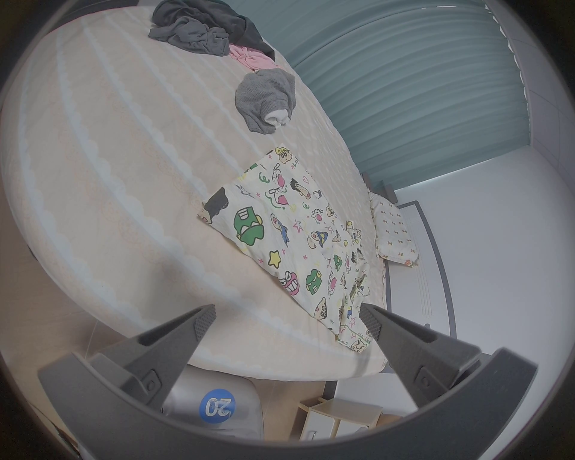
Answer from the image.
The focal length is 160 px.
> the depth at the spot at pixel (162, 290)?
approx. 119mm
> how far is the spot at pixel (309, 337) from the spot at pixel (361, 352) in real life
approx. 368mm
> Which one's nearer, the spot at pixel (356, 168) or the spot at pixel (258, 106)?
the spot at pixel (258, 106)
